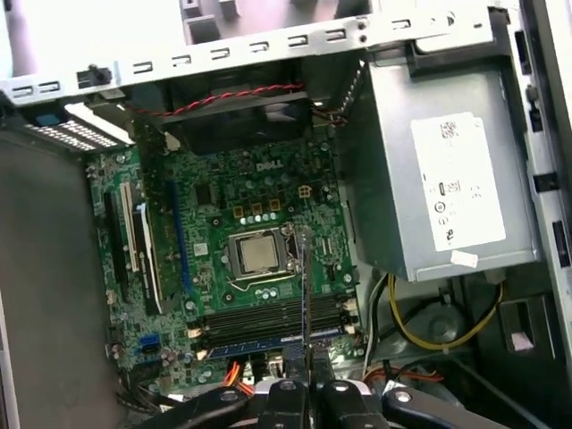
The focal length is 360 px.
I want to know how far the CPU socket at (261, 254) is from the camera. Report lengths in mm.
I'd say 343 millimeters.
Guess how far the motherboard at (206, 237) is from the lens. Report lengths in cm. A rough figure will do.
Roughly 35 centimeters.
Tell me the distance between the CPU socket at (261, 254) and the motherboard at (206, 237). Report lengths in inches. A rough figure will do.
My estimate is 2 inches.
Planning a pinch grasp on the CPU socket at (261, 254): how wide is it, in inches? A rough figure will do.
2 inches wide.
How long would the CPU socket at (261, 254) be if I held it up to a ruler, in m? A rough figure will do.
0.07 meters or so.
